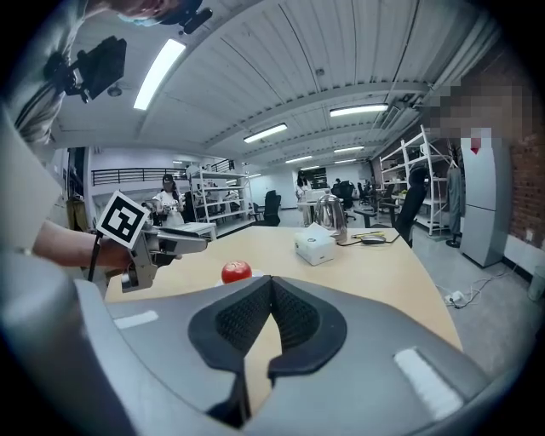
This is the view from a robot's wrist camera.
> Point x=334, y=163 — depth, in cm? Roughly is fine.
482 centimetres
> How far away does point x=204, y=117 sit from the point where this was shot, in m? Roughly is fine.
2.15 metres
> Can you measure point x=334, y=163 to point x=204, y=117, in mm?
4770 millimetres
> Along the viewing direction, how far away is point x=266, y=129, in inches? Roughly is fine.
104 inches
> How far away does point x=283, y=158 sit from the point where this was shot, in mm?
5219 millimetres
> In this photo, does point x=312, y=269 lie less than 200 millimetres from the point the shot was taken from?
no
